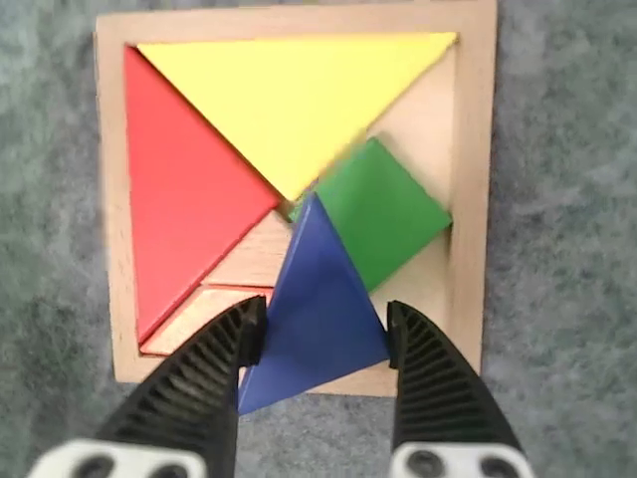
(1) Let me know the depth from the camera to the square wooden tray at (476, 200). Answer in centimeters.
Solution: The camera is 13.3 cm from the square wooden tray at (476, 200).
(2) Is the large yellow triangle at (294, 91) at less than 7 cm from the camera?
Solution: no
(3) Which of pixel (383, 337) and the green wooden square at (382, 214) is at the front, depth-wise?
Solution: Pixel (383, 337) is the nearer one.
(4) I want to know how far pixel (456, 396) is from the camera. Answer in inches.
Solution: 3.5 in from the camera.
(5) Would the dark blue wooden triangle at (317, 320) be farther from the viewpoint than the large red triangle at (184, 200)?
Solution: no
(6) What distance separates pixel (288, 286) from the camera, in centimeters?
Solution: Close to 11.2 cm.
